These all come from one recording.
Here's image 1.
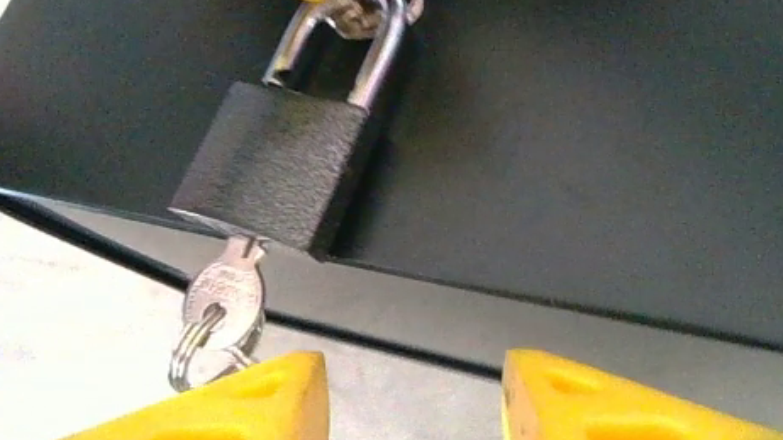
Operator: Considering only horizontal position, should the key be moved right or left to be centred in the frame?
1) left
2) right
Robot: 2
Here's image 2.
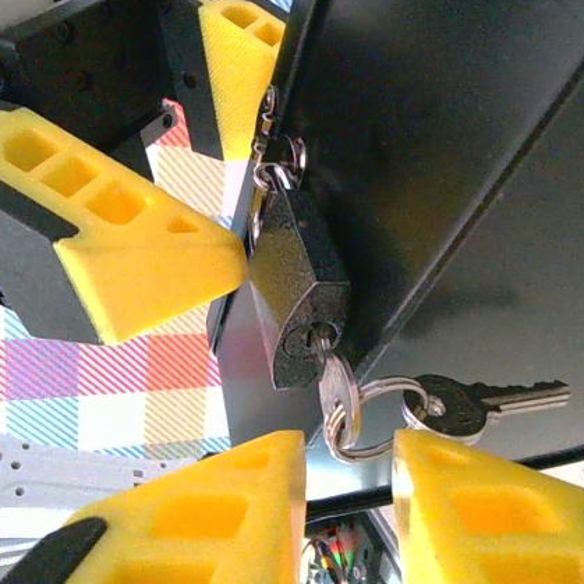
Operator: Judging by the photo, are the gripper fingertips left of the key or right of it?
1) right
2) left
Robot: 2
